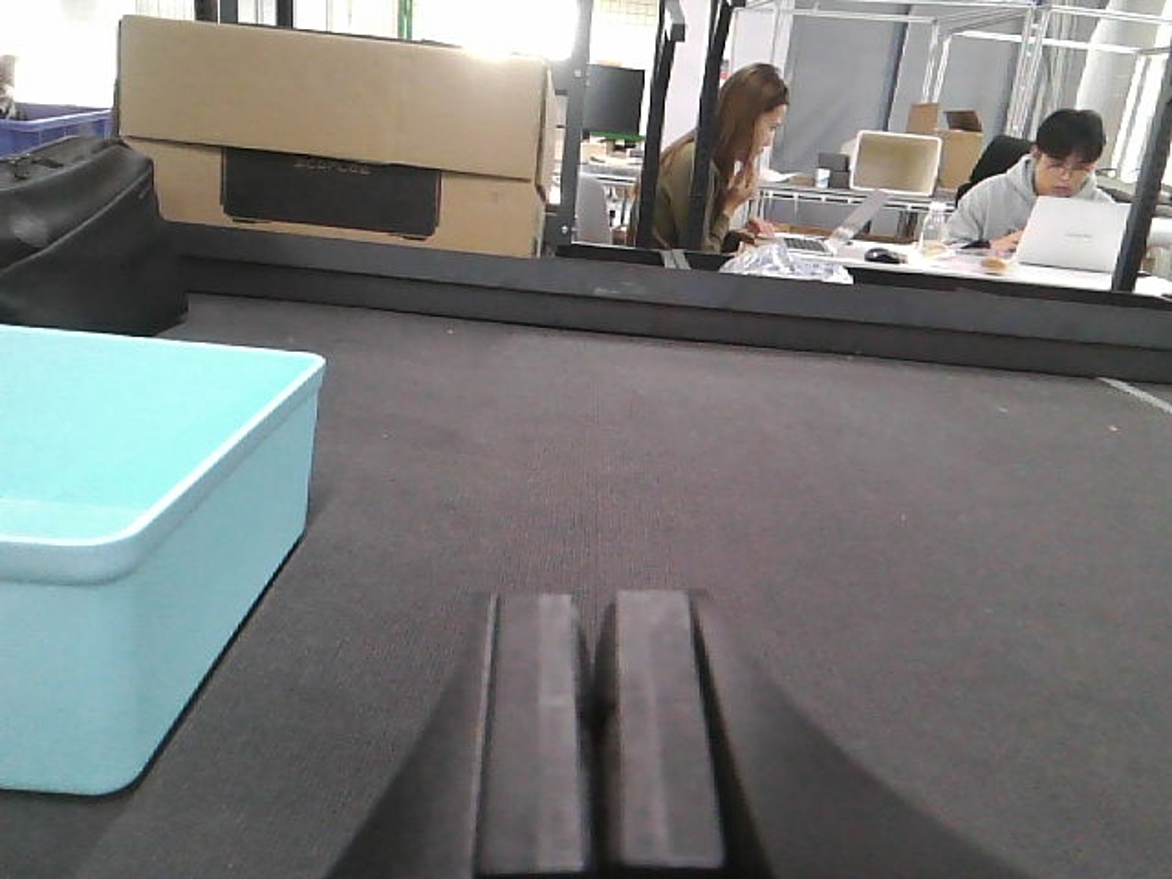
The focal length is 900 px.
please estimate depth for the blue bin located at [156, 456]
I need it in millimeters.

Roughly 504 mm from the viewpoint.

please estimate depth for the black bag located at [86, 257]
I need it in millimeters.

Roughly 764 mm from the viewpoint.

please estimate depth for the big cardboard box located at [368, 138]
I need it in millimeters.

Roughly 1002 mm from the viewpoint.

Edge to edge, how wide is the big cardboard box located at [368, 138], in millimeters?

Looks like 214 mm.

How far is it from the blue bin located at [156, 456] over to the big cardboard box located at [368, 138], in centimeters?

Around 59.5 cm.

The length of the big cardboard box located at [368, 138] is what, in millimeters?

I'd say 477 mm.

